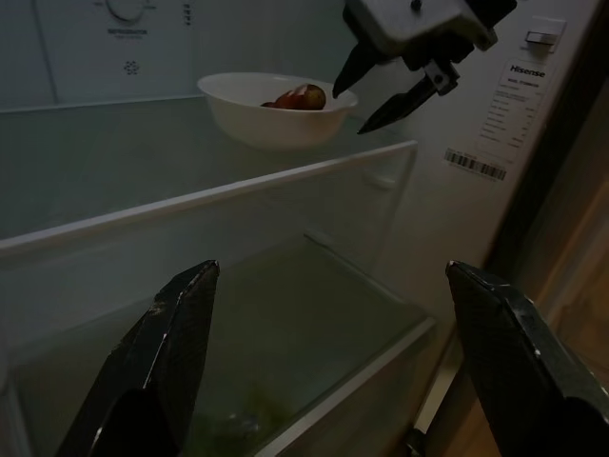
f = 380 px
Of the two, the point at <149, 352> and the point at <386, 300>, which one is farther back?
the point at <386, 300>
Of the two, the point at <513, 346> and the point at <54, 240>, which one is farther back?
the point at <54, 240>
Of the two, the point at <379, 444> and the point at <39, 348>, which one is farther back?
the point at <379, 444>
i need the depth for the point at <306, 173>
330mm
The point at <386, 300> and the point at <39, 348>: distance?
425mm
